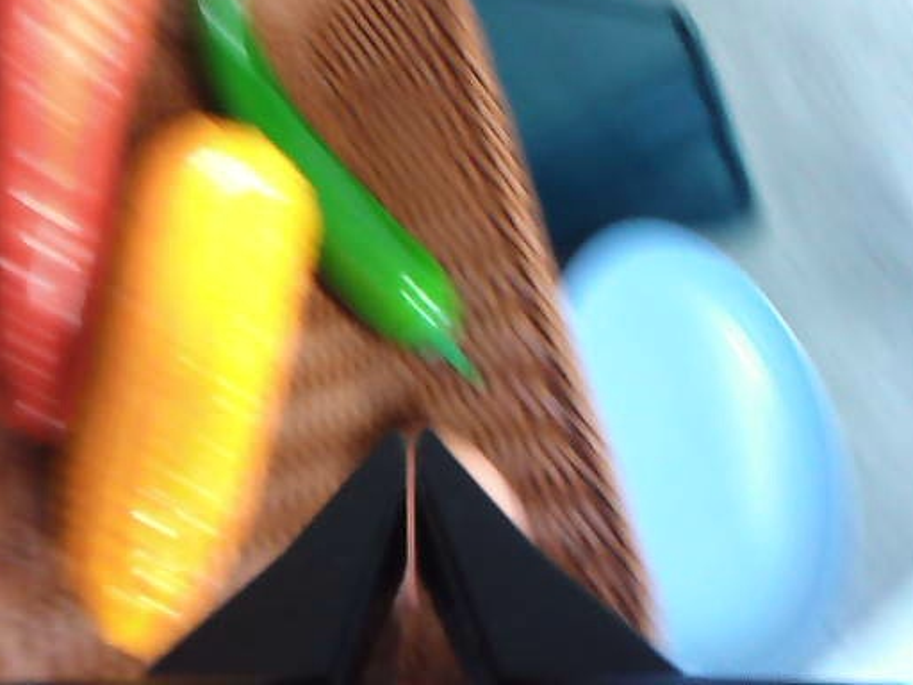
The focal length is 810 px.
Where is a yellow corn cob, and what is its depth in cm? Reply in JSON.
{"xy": [166, 461], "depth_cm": 18.7}
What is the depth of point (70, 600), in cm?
21.0
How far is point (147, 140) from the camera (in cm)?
26.4
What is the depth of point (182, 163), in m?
0.223
